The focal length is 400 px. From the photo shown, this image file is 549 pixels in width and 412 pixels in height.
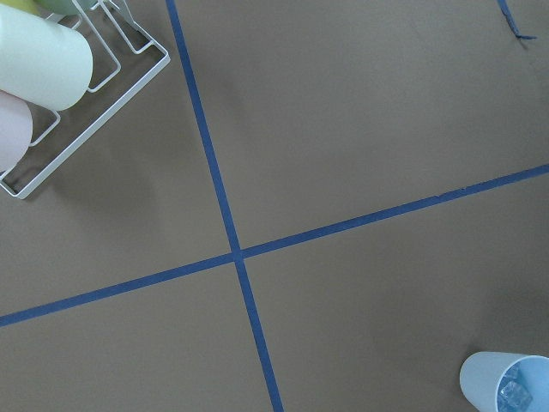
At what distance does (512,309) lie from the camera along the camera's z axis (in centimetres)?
43.5

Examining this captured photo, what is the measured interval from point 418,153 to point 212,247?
257 mm

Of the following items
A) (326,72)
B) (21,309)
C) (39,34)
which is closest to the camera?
(39,34)

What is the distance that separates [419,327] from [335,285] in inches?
3.94

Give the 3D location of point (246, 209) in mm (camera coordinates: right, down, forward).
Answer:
(-31, 2, 438)

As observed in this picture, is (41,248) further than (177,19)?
No

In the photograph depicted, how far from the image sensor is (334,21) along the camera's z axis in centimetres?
48.3

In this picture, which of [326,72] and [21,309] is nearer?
[21,309]

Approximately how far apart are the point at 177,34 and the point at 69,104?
0.552 ft

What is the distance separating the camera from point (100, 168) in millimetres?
437

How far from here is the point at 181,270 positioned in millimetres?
423

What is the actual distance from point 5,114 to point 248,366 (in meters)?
0.32

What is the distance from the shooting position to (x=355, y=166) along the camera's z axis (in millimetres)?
453

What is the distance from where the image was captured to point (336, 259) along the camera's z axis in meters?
0.43

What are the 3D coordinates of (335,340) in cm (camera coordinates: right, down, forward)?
(6.4, 13.9, 42.0)

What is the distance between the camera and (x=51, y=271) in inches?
16.38

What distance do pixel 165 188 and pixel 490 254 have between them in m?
0.37

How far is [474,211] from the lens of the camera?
45.1 cm

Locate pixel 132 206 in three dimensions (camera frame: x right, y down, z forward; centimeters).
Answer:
(-15.4, -0.2, 43.2)

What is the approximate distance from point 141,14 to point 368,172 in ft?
1.06

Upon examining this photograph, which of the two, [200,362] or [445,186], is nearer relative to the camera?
[200,362]

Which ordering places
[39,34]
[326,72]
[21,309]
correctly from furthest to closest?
[326,72], [21,309], [39,34]

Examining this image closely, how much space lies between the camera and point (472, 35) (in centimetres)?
49.0
